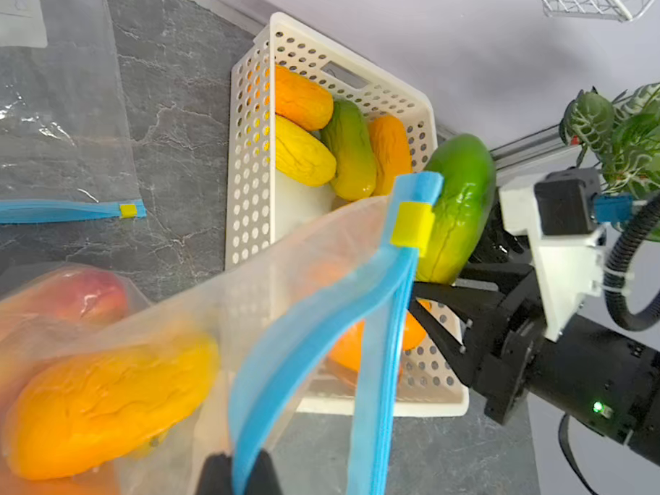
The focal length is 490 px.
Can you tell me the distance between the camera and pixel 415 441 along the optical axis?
0.600 metres

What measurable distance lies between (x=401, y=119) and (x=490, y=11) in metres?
0.151

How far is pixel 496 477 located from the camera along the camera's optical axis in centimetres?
69.8

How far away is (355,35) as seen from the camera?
0.622 meters

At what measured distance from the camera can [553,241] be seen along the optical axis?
30.3 cm

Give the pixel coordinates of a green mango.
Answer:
(455, 212)

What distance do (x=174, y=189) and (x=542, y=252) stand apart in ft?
0.957

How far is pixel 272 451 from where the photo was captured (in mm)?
459

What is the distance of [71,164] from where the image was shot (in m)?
0.360

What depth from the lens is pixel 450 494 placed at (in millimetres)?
625

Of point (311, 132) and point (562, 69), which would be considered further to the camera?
point (562, 69)

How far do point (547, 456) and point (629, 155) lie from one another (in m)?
0.449

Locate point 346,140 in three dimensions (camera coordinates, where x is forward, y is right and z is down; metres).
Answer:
(0.553, 0.014, -0.113)

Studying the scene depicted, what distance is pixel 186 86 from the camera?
0.463m

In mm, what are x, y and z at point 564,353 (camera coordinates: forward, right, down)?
(321, 128, 55)

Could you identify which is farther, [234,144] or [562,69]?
[562,69]

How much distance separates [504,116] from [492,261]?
544 millimetres

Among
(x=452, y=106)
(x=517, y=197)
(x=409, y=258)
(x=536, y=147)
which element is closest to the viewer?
(x=409, y=258)
